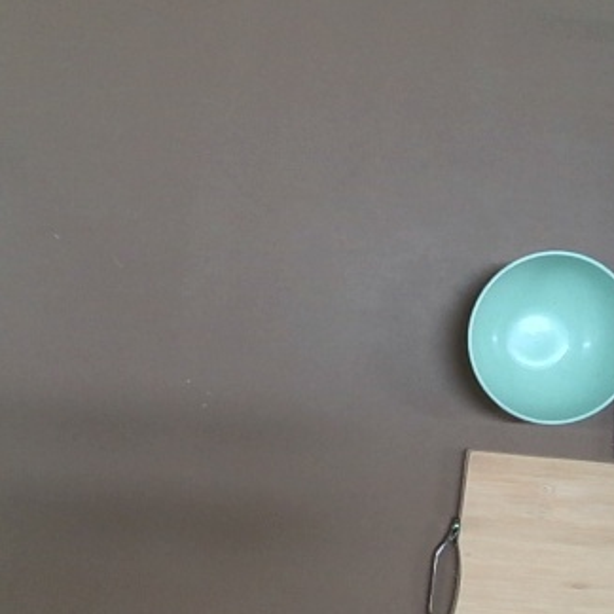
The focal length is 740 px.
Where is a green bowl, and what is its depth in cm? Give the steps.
Position in the image: (552, 334)
Edges: (554, 251), (554, 423)
Size in the image = 423 - 251 = 172 px
True size: about 13.5 cm
Depth = focal length * true size / size in the image = 740 * 13.5 / 172 = 58.1 cm
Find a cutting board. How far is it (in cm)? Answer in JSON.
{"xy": [578, 569], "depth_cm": 62.1}
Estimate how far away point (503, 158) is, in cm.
60.5
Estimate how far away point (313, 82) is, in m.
0.601
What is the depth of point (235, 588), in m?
0.634
